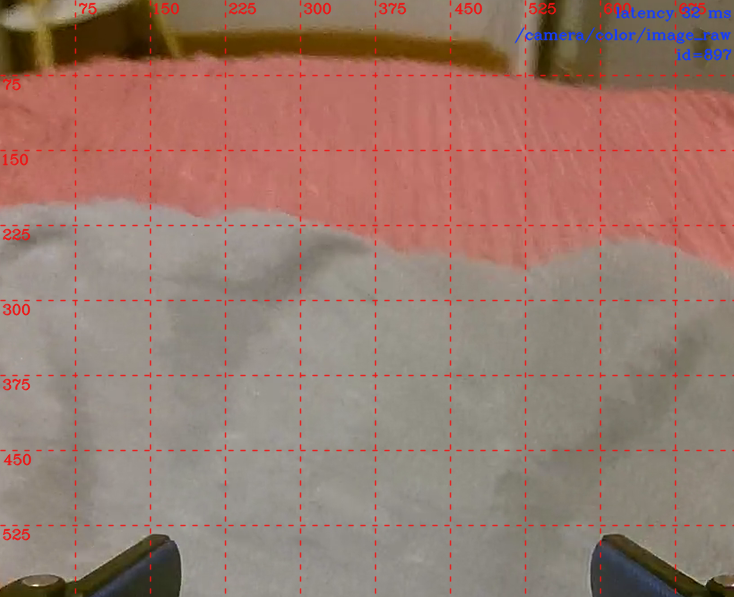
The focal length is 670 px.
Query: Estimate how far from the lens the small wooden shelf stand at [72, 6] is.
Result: 149.3 centimetres.
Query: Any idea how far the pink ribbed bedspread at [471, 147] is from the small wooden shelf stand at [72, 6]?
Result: 154.5 centimetres.
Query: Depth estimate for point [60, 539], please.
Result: 18.1 centimetres.
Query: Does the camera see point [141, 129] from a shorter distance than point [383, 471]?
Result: No.
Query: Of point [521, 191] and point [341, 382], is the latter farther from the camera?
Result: No.
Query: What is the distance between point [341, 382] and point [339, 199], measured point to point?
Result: 13.9 centimetres.
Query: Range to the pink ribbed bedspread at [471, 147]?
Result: 38.2 centimetres.
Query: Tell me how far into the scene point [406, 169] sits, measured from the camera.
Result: 36.6 centimetres.
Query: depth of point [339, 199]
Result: 34.8 centimetres.
